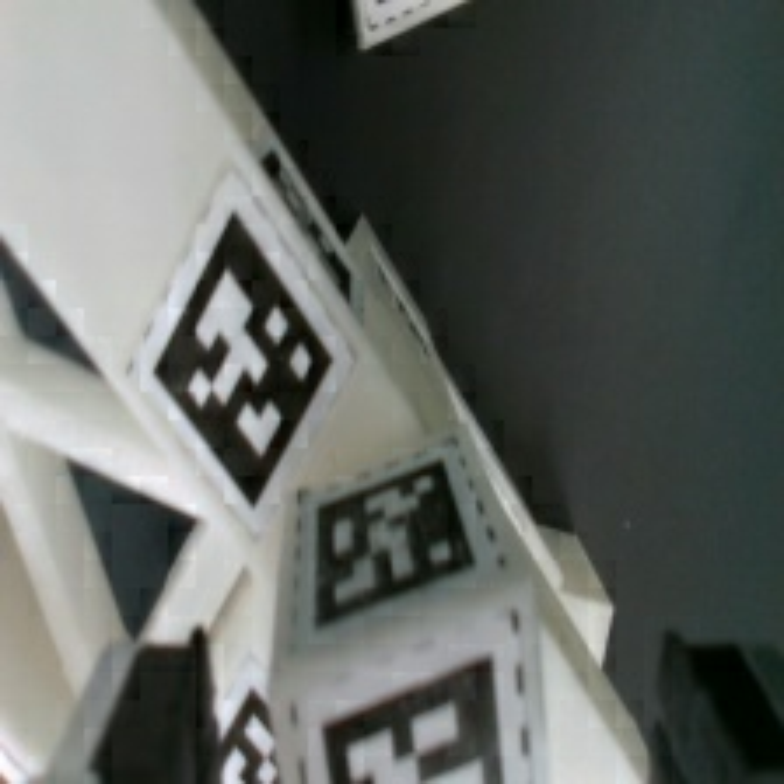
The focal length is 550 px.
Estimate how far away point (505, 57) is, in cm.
18.1
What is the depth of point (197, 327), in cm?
8.6
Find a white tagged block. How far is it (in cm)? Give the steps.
Location: (407, 642)
Edge pixels: (281, 610), (533, 610)
Span in pixels = 533 - 281 = 252 px
Actual span ≈ 3.0 cm
Distance from the camera = focal length · actual span / span in pixels = 550 · 3.0 / 252 = 6.5 cm
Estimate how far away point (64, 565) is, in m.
0.106
